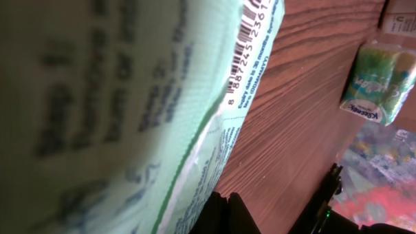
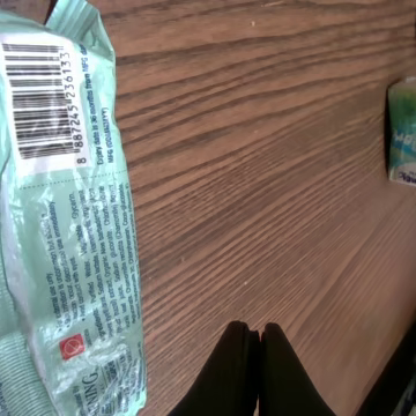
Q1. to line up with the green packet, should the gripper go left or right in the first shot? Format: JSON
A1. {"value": "right"}

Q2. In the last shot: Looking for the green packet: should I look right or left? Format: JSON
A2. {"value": "left"}

